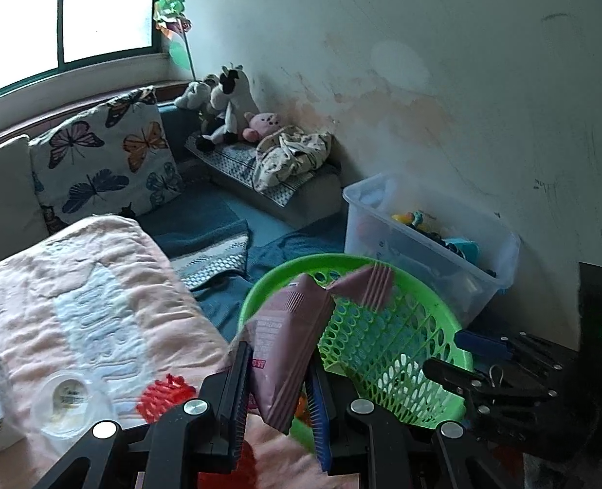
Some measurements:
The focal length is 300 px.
Input: Is the separation between the surface at 426,63 and the camera under 400 millimeters?
Output: No.
Input: If I drew a straight line from the surface at 96,55 to the surface at 349,242, how long would it be, in mm?
Output: 1902 millimeters.
Input: Not the pixel distance, the real one: how far is the surface at 244,129 from the surface at 426,63, in mm?
Output: 729 millimeters.
Input: When you look at this picture and think about how far things are from the camera, which would you say is nearer, the surface at 67,116 or the surface at 96,55?
Output: The surface at 67,116.
Input: Which one is more distant from the lens: the surface at 244,129 or the surface at 349,242?
Output: The surface at 244,129.
Input: How far would I have to move to get from the surface at 67,116 to the surface at 358,376 in a straight line, in mm?
Output: 1541 millimeters.
Input: Estimate the camera's range to the surface at 358,376. (Unit: mm)
Output: 486 millimeters.
